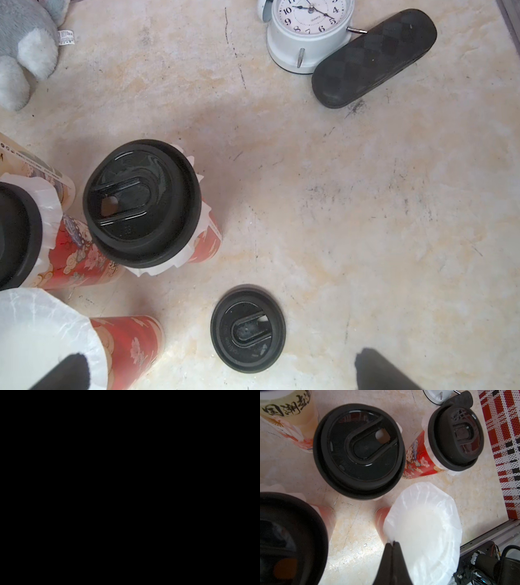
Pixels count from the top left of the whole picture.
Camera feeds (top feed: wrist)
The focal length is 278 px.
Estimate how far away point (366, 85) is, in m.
0.35
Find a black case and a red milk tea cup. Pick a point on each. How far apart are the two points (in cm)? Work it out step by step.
Black case: pixel (373, 57), depth ~ 34.9 cm
Red milk tea cup: pixel (133, 343), depth ~ 26.6 cm
Difference in the image plane ~ 40.9 cm
Depth difference = 34.9 - 26.6 = 8.3 cm
Distance = sqrt(difference in the image plane**2 + depth difference**2) = sqrt(40.9**2 + 8.3**2) = 41.7 cm
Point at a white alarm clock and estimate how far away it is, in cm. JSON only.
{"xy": [308, 12], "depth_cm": 36.5}
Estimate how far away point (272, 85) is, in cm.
40.5
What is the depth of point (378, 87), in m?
0.38
